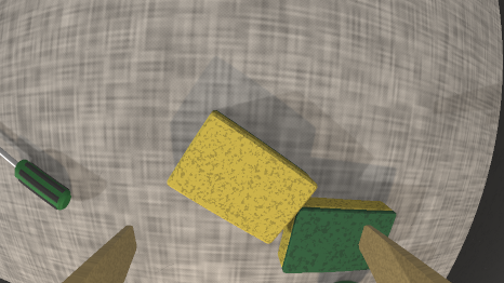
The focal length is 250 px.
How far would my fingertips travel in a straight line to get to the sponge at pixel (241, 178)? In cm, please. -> Estimated at 8 centimetres.
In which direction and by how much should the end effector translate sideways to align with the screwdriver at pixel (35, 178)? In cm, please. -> Just about 20 centimetres left.
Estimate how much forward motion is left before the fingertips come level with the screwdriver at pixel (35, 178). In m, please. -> 0.09 metres.
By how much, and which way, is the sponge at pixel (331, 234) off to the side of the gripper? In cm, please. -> 8 centimetres right, roughly.
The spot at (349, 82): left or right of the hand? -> The spot at (349, 82)? right.
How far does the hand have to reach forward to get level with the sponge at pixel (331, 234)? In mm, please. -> 82 millimetres or so.
